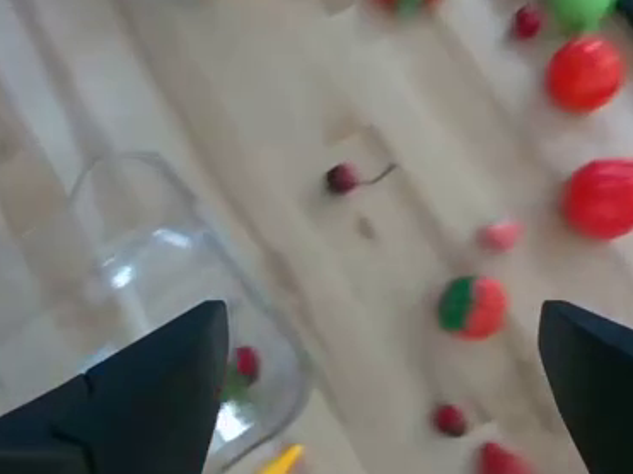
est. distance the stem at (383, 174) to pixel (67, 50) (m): 0.261
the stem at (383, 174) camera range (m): 0.409
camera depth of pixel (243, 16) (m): 0.443
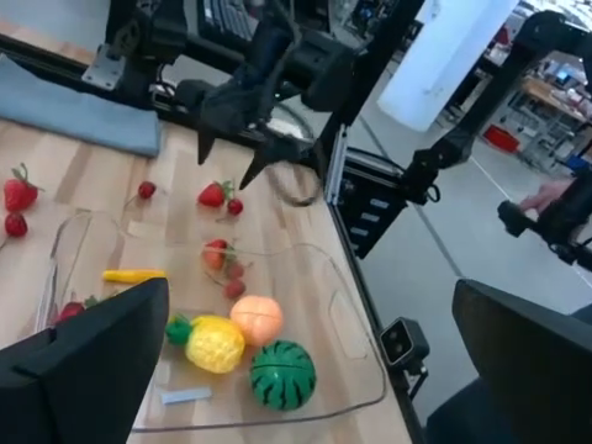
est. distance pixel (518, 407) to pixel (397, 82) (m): 4.010
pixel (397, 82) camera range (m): 3.758
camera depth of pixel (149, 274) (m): 0.416
